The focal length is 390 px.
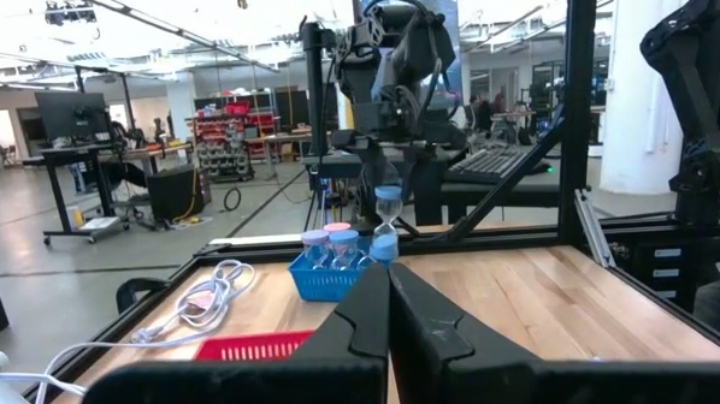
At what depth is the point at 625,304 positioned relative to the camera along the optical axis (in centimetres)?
51.3

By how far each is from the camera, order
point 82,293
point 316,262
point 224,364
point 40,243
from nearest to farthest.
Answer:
1. point 224,364
2. point 316,262
3. point 82,293
4. point 40,243

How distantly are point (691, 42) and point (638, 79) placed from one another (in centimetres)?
344.1

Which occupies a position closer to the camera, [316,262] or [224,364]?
[224,364]

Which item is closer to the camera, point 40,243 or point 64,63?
point 40,243

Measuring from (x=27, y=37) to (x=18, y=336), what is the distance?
3915 millimetres

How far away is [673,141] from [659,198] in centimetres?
52.3

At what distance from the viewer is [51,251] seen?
3.512m

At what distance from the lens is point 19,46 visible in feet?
14.336

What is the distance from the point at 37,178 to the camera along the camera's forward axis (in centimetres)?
525.8

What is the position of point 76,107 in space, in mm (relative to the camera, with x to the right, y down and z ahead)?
(-2522, -840, 3409)

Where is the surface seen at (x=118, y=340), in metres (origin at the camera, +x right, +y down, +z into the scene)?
(-0.325, 0.187, 0.510)

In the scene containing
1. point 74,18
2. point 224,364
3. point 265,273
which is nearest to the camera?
point 224,364

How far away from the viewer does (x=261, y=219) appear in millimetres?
3794

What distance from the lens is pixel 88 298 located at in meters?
2.529

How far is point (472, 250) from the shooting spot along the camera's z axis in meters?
0.747

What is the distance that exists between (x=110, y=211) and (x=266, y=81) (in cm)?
246.3

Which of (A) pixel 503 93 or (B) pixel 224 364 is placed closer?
(B) pixel 224 364

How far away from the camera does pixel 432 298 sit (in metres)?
0.082

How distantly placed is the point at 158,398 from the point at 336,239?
54.3 cm

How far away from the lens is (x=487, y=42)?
4533mm

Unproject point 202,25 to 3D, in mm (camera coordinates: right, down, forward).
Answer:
(-1913, -2144, 4726)

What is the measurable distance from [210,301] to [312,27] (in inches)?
34.55
